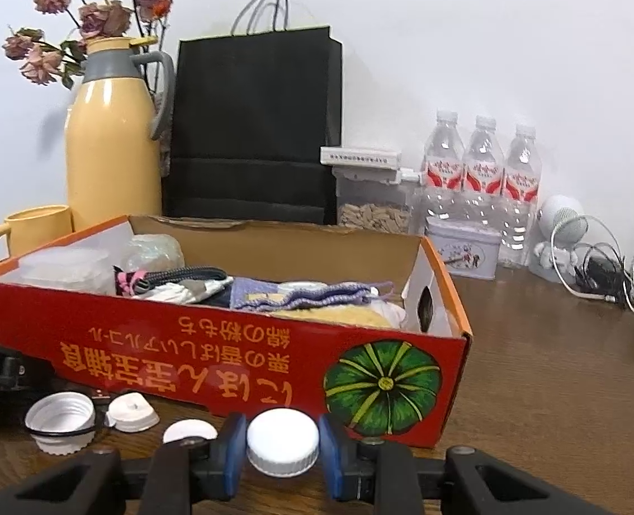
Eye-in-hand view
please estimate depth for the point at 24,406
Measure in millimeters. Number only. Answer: 202
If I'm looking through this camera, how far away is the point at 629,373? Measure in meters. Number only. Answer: 0.301
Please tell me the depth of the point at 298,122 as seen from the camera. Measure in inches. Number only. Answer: 22.0
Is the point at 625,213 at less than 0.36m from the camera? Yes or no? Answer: no
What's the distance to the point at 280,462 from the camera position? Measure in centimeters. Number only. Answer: 11.4
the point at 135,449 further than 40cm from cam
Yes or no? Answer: no
